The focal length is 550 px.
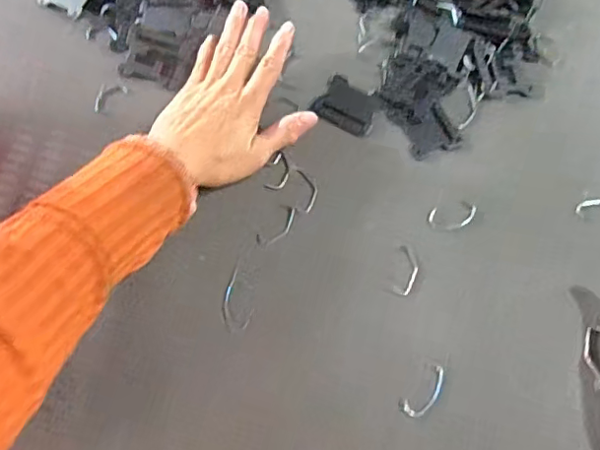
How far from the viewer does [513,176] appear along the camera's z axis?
1.452 ft

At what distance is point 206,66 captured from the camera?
0.43 meters

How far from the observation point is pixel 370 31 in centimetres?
49.2

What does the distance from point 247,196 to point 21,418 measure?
20.7 centimetres

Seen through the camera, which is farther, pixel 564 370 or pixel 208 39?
pixel 208 39

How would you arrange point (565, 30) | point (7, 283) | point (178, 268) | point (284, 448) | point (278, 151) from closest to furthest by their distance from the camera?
1. point (7, 283)
2. point (284, 448)
3. point (178, 268)
4. point (278, 151)
5. point (565, 30)

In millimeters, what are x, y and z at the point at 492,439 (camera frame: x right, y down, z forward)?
(118, 132, 350)

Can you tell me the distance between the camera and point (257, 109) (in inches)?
16.00

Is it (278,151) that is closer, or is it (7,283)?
(7,283)

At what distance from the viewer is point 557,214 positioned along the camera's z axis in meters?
0.43

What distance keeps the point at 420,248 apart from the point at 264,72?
0.578 ft

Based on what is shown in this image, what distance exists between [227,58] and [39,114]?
0.493ft

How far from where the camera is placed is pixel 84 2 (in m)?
0.46

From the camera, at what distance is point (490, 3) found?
1.686ft

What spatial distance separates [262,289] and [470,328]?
142mm

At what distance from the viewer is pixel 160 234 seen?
13.47 inches

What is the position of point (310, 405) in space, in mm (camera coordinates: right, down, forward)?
(6, 111, 343)

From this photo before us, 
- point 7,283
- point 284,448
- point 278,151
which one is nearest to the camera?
point 7,283

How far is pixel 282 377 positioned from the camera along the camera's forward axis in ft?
1.14

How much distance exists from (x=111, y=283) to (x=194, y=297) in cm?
6.5

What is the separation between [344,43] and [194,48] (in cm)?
13.0

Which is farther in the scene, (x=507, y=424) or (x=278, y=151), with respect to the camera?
(x=278, y=151)

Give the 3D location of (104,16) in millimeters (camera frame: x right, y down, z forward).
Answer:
(-166, -177, 456)
